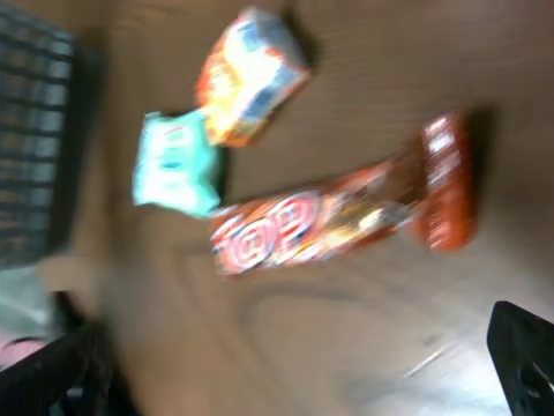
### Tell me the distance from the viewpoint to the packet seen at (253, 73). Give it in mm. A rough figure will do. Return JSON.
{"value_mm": 209}

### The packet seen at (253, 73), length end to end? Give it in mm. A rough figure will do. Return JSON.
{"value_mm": 76}

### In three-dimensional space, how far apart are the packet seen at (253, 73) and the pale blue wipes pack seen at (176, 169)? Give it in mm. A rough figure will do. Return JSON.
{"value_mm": 105}

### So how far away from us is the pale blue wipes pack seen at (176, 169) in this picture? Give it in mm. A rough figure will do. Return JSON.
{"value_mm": 278}

